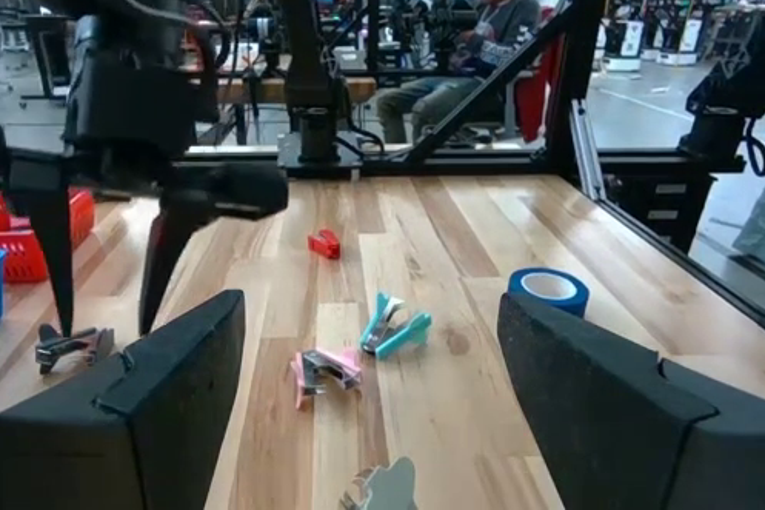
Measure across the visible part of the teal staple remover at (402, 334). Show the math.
Actual size ≈ 4.6 cm
Endpoints: (370, 321), (425, 343)
Apparent size = √((425 - 370)² + (343 - 321)²) = 59 px
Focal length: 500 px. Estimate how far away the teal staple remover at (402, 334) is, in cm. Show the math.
Distance from the camera = focal length · actual size / apparent size = 500 · 4.6 / 59 = 39.0 cm
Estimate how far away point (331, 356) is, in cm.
34.8
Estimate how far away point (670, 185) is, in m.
0.730
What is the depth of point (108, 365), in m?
0.071
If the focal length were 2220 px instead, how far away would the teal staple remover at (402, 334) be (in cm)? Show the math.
Distance from the camera = focal length · actual size / apparent size = 2220 · 4.6 / 59 = 173.1 cm
